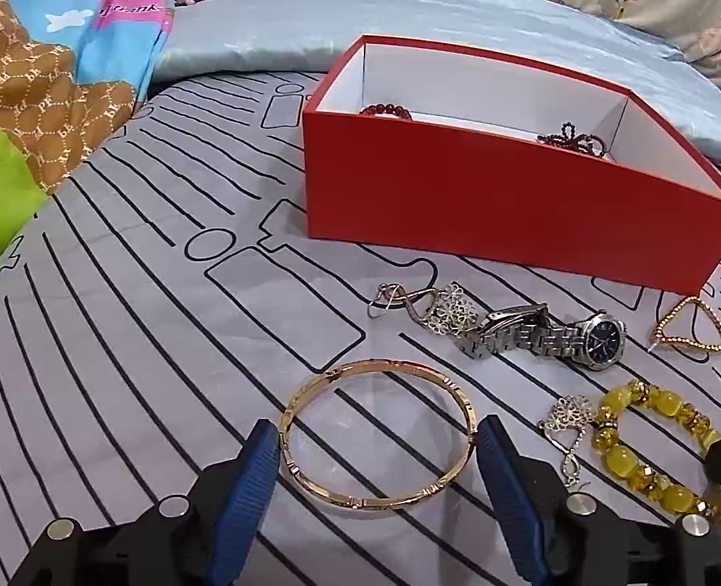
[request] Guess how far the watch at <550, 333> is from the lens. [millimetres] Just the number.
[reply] 160
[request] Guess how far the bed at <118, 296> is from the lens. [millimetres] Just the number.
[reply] 170
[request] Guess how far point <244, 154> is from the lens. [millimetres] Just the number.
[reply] 261
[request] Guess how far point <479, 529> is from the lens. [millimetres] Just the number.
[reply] 113
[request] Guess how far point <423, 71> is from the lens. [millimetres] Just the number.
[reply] 292
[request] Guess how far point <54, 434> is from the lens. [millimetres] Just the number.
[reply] 123
